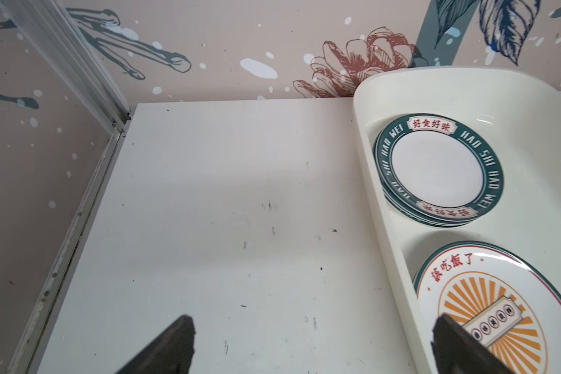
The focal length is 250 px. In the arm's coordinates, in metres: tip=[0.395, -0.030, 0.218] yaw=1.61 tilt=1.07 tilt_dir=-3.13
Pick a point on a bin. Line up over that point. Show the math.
Bin: at (388, 238)
Going straight down, the gripper lands at: (302, 352)
Error right in the picture ≈ 0.079 m
Error up in the picture ≈ 0.085 m
Picture right, in the arm's axes = (cos(yaw), sin(yaw)) = (cos(1.61), sin(1.61)) = (-0.039, 0.999)
Picture up, in the arm's axes = (-sin(yaw), cos(yaw)) = (-0.999, -0.039)
Move = error right × picture right + error up × picture up = 0.079 × (-0.039, 0.999) + 0.085 × (-0.999, -0.039) = (-0.088, 0.076) m
New position = tip + move = (0.395, -0.030) + (-0.088, 0.076) = (0.307, 0.046) m
Distance to move = √((-0.088)² + 0.076²) = 0.116 m
Lined up to begin with (within 0.02 m)? 0.116 ≥ 0.02, so no
